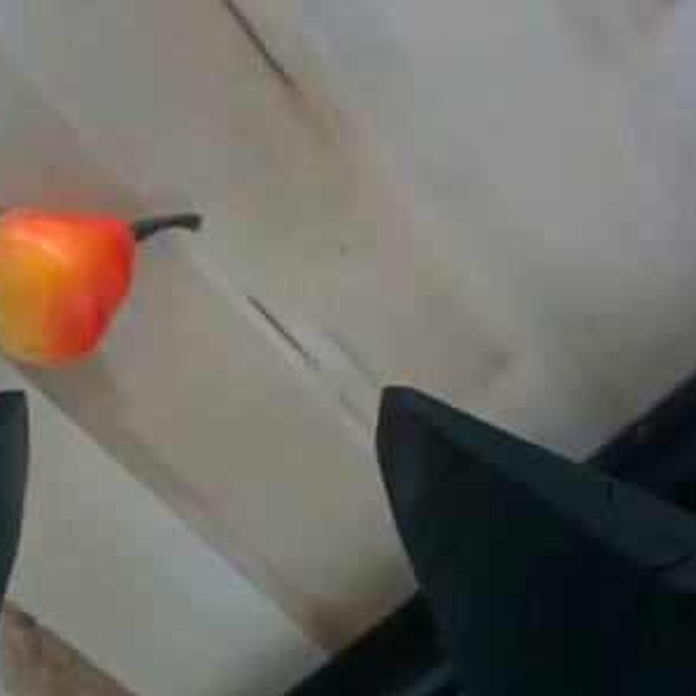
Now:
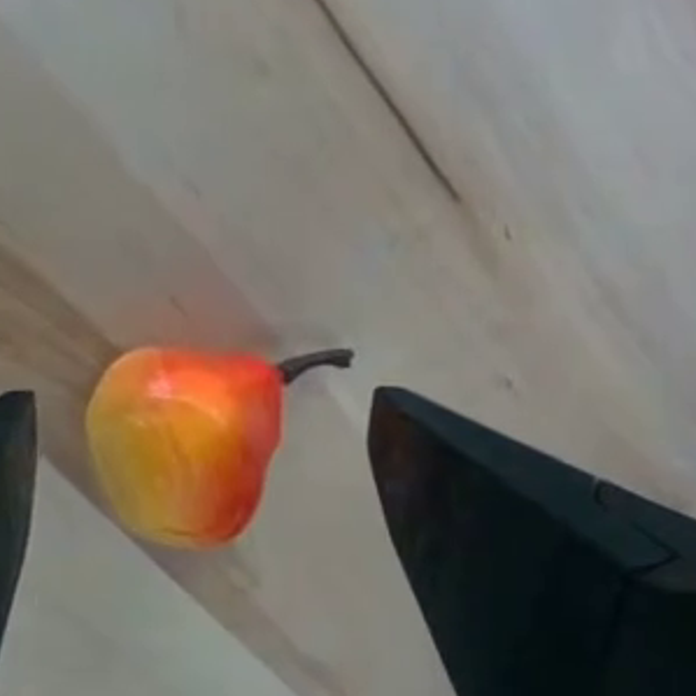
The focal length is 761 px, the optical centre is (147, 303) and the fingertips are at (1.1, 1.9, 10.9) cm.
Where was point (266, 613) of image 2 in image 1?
[139, 435]
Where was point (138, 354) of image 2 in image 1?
[13, 214]
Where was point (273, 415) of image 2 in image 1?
[124, 265]
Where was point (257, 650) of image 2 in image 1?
[135, 471]
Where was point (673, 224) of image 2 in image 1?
[490, 113]
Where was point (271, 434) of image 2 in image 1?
[122, 279]
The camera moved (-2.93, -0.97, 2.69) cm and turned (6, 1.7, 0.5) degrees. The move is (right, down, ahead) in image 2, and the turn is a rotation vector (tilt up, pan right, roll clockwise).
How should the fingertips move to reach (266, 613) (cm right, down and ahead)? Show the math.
Same point in image 1: (139, 435)
Lens distortion: small
Without the rotation = (139, 435) rotated by (-6, -1.7, -0.5) degrees = (117, 519)
Parallax in x = 117 - 266 = -149 px
Pixels from centre = 117 - 147 = -30 px
Depth = (focal length * move right - pixels from centre * move ahead) / parallax = (761 * (-2.93) - (-30) * 2.69) / (-149) = (-2229.73 - (-80.7)) / (-149) = -2149.03 / (-149) = 14.4 cm
Right of the camera = (x - centre x) * depth / focal length = (266 - 147) * 14.4 / 761 = 2.3 cm
Down from the camera = (y - centre y) * depth / focal length = (613 - 303) * 14.4 / 761 = 5.9 cm
Offset = (right, down, depth) - fingertips = (2.3, 5.9, 14.4) - (1.1, 1.9, 10.9) = (1.2, 4.0, 3.5) cm
Would closing now pinch that exact spot? no
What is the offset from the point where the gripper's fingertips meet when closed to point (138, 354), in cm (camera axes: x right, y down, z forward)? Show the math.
Same point in image 1: (13, 214)
Lens distortion: small
Without the rotation = (13, 214) rotated by (-6, -1.7, -0.5) degrees = (-10, 295)
Parallax in x = -10 - 138 = -148 px
Pixels from centre = -10 - 147 = -157 px
Depth = (focal length * move right - pixels from centre * move ahead) / parallax = (761 * (-2.93) - (-157) * 2.69) / (-148) = (-2229.73 - (-422.33)) / (-148) = -1807.4 / (-148) = 12.2 cm
Right of the camera = (x - centre x) * depth / focal length = (138 - 147) * 12.2 / 761 = -0.1 cm
Down from the camera = (y - centre y) * depth / focal length = (354 - 303) * 12.2 / 761 = 0.8 cm
Offset = (right, down, depth) - fingertips = (-0.1, 0.8, 12.2) - (1.1, 1.9, 10.9) = (-1.2, -1.1, 1.3) cm
Would closing now pinch that exact spot? no
